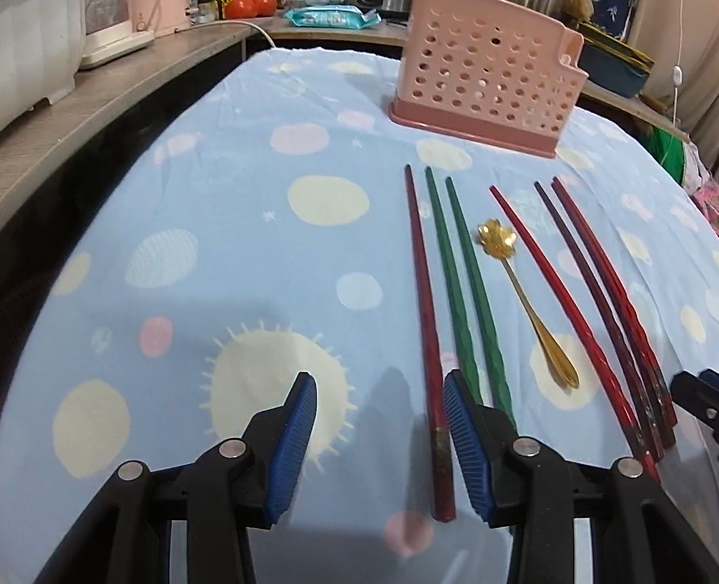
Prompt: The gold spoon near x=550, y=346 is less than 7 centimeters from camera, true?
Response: no

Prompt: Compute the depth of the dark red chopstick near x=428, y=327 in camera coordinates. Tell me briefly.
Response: I'd say 17.5 centimeters.

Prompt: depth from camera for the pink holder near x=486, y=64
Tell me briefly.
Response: The pink holder near x=486, y=64 sits about 26.2 centimeters away.

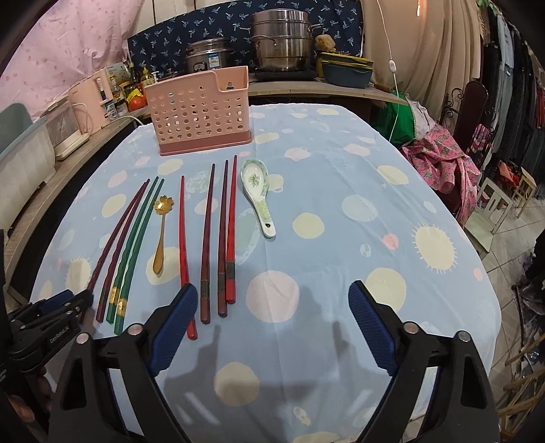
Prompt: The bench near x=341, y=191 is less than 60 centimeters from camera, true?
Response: yes

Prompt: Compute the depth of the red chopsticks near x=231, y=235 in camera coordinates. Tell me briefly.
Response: I'd say 21.6 centimeters.

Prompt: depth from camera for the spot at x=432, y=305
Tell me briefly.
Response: The spot at x=432, y=305 sits about 15.4 centimeters away.

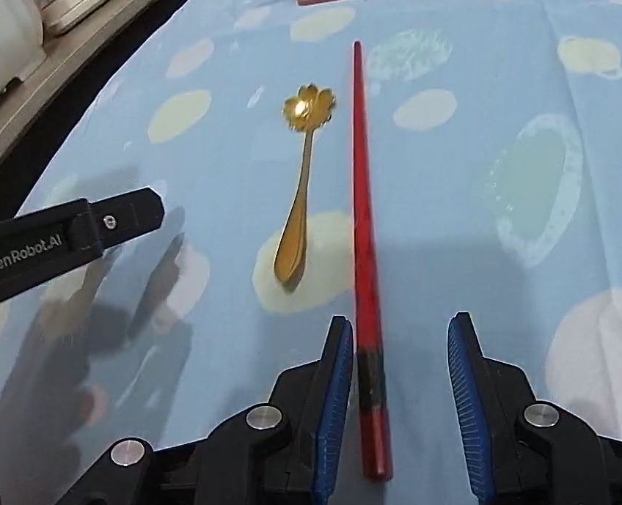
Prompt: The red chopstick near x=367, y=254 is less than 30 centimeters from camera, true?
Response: yes

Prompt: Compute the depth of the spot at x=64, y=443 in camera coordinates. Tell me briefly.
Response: I'd say 17.1 centimeters.

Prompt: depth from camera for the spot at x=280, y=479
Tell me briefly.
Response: The spot at x=280, y=479 sits about 7.2 centimeters away.

